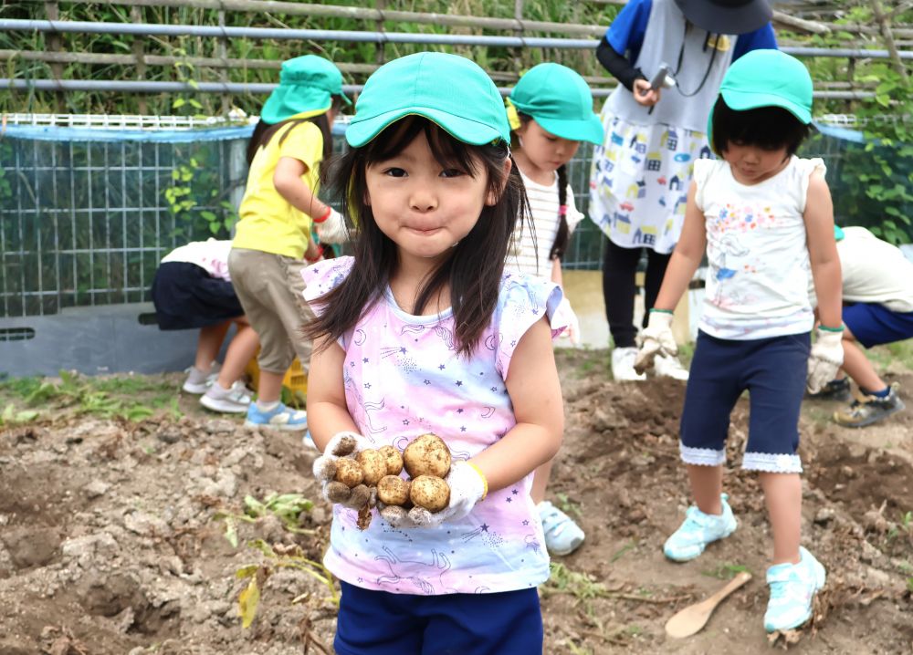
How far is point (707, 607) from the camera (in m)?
3.404
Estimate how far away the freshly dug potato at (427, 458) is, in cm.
180.4
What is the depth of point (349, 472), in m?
1.773
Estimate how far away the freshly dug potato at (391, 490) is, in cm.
176.7
